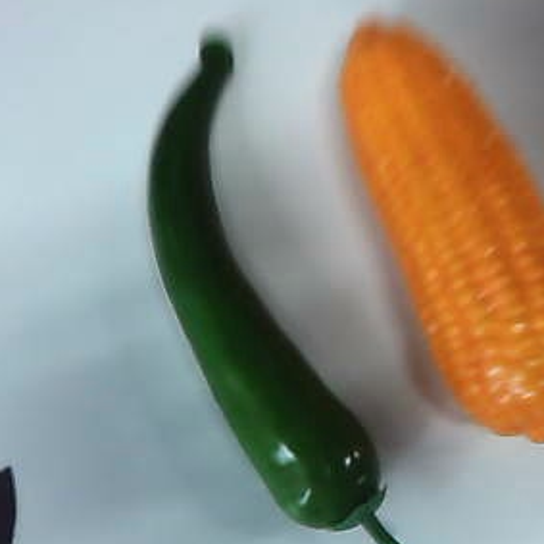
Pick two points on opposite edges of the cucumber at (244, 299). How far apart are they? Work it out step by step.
True size ≈ 14.1 cm
Opposite edges: (173, 99), (326, 528)
Apparent size = sqrt((326 - 173)^2 + (528 - 99)^2) = 455 px
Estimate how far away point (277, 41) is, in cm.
29.8
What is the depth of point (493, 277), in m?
0.22
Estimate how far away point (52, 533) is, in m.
0.27
